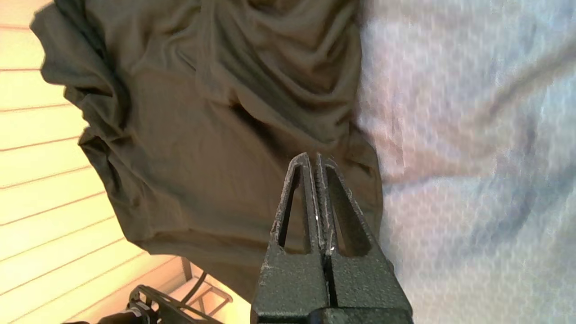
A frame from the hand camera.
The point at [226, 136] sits two hundred eighty-five millimetres from the camera.
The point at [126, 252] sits one thousand three hundred six millimetres from the camera.
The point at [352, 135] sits two hundred ten millimetres from the camera.
